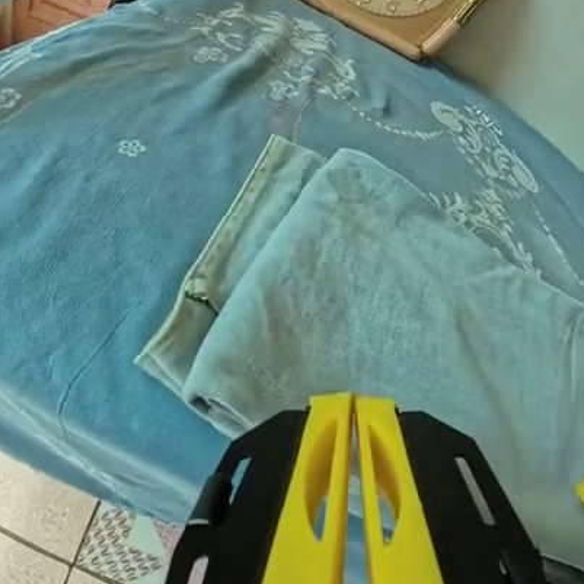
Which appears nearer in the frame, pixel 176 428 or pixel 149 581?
pixel 176 428

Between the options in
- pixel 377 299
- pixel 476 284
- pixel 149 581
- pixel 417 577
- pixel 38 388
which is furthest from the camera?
pixel 149 581

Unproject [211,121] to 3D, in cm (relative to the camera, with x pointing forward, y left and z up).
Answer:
(42.8, 8.6, 18.3)

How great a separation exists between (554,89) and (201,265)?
3.420 ft

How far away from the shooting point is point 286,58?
0.59m

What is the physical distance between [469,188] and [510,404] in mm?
362

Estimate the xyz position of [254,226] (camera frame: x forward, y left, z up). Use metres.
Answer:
(0.325, 0.030, 0.052)

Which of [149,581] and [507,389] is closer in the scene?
[507,389]

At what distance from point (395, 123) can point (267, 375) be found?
499 mm

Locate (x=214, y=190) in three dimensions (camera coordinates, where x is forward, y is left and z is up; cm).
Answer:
(36.3, 6.8, 9.1)

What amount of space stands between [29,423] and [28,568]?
60.6 centimetres

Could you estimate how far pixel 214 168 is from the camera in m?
0.38

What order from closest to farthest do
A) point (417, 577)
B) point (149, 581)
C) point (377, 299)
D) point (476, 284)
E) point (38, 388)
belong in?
point (417, 577), point (38, 388), point (377, 299), point (476, 284), point (149, 581)

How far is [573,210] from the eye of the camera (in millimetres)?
731

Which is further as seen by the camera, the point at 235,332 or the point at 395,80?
the point at 395,80

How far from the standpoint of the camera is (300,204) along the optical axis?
0.34 meters

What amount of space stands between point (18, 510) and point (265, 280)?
2.428ft

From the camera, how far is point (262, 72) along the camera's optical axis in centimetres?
53.8

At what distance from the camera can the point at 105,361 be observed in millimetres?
248

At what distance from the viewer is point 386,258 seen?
333mm

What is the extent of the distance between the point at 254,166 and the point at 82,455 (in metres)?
0.29

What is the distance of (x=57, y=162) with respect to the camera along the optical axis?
12.88 inches

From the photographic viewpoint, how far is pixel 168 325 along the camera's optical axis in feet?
0.75
